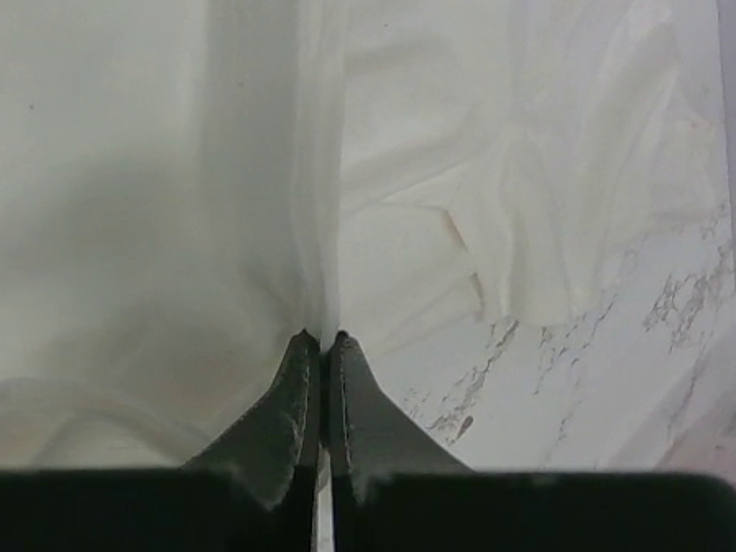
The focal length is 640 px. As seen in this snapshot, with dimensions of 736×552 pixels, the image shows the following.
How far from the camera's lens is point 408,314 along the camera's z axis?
0.316m

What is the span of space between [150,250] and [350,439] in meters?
0.159

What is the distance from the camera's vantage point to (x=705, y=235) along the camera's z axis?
511 mm

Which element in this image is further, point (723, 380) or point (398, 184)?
point (723, 380)

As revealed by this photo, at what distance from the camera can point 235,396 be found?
227 mm

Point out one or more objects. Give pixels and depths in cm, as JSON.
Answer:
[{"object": "white t-shirt", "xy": [110, 148], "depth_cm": 21.5}]

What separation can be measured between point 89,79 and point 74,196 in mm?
39

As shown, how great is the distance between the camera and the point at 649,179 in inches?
16.13

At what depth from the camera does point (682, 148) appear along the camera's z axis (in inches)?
16.89

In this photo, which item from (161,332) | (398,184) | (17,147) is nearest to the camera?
(17,147)

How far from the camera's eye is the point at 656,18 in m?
0.406

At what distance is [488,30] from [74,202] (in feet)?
0.691

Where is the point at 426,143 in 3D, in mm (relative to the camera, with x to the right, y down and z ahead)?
(27, -62, 299)

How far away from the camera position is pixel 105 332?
0.222 metres

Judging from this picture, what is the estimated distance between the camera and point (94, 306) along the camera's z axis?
22.0 centimetres

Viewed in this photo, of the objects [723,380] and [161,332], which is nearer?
[161,332]

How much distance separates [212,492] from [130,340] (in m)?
0.204

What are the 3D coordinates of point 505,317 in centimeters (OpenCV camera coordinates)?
(7.9, 2.4, 37.7)
